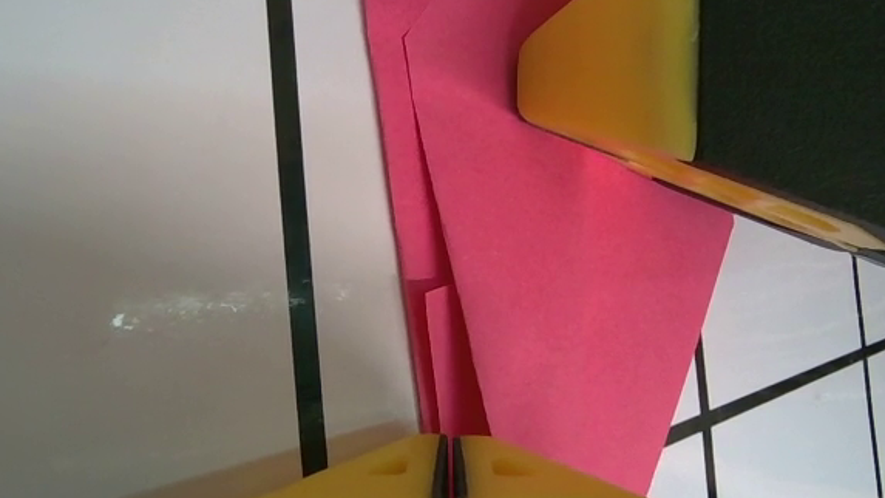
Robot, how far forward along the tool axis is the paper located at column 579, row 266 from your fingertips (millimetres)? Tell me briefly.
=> The paper located at column 579, row 266: 38 millimetres.
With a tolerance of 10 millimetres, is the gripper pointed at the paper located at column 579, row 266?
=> no
